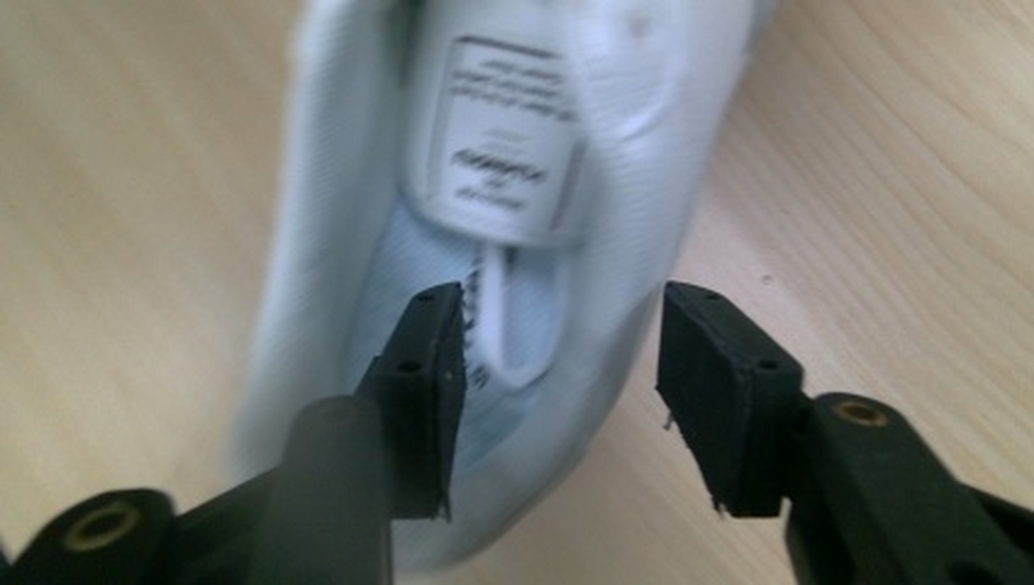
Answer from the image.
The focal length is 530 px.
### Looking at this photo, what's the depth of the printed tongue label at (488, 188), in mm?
136 mm

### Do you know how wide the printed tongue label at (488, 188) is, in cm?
3.8 cm

